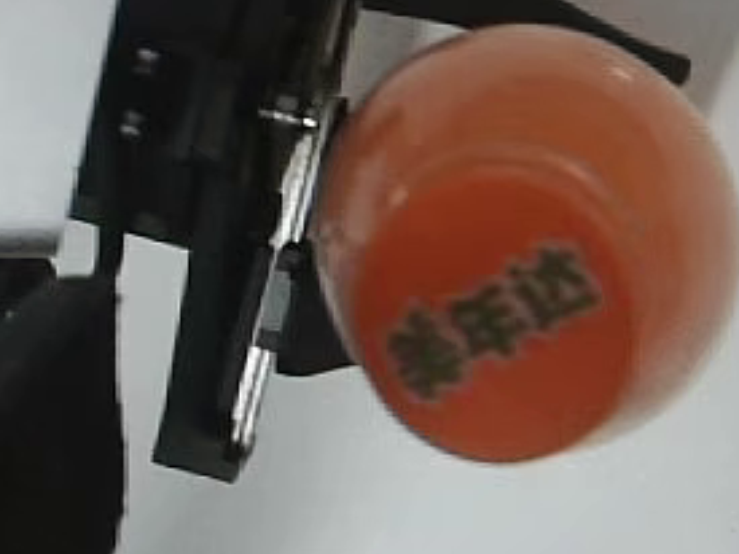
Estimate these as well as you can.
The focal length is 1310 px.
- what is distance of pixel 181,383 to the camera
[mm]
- It's roughly 288 mm from the lens.
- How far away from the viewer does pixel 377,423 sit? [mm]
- The camera is 377 mm from pixel 377,423.
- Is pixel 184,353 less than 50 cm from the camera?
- yes
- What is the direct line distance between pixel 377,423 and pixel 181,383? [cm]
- roughly 10.0 cm
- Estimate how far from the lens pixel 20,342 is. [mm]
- Estimated at 106 mm.
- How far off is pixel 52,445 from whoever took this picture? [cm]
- Close to 10.8 cm.
